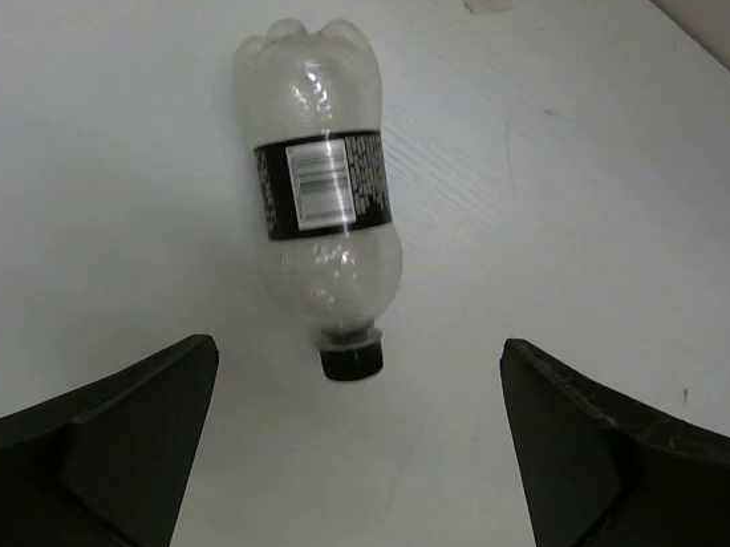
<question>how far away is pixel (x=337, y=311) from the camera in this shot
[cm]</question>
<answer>23.0 cm</answer>
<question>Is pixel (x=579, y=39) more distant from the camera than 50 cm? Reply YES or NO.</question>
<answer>NO</answer>
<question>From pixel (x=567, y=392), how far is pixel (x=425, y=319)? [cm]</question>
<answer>18.7 cm</answer>
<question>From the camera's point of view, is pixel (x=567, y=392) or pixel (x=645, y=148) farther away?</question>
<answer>pixel (x=645, y=148)</answer>
